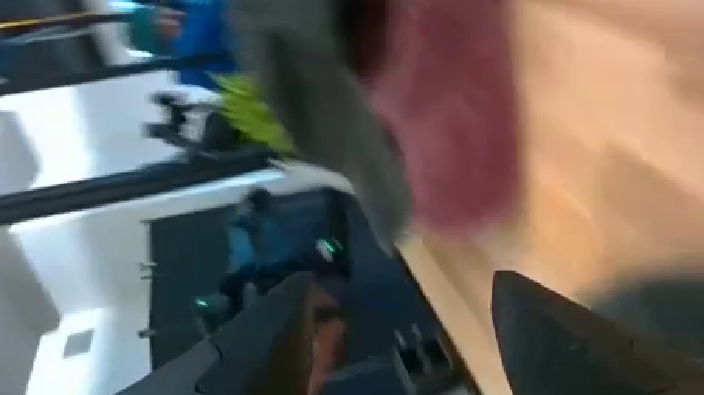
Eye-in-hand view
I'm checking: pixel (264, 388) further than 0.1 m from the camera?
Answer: No
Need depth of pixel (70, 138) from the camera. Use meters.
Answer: About 3.49 m
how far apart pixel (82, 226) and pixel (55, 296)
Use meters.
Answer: About 0.69 m
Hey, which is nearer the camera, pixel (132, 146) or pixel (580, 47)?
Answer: Pixel (580, 47)
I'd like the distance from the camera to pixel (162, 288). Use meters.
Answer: About 3.42 m
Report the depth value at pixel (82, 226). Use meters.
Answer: About 3.74 m
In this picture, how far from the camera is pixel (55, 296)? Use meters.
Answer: About 3.95 m
